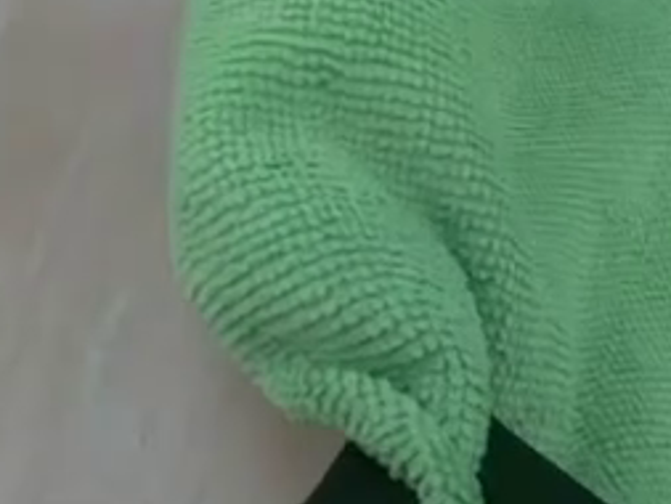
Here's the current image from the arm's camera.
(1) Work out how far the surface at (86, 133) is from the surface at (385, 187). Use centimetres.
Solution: around 8.8 centimetres
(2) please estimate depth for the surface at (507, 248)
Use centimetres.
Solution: around 11.3 centimetres
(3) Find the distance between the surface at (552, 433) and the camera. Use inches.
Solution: around 5.1 inches
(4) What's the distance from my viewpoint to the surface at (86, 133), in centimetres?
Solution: around 17.2 centimetres
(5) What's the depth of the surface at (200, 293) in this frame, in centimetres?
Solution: around 9.9 centimetres
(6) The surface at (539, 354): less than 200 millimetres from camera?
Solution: yes
